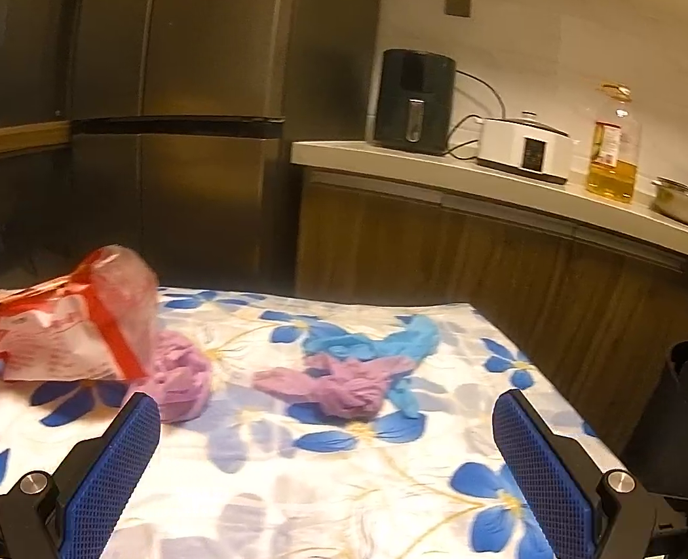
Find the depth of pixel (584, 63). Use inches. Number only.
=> 41.0
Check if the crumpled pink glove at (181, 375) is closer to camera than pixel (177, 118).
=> yep
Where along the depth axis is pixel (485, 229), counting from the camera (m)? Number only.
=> 0.813
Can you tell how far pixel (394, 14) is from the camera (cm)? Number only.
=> 119.4
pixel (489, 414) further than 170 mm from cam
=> yep
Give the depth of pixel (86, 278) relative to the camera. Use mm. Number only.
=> 213
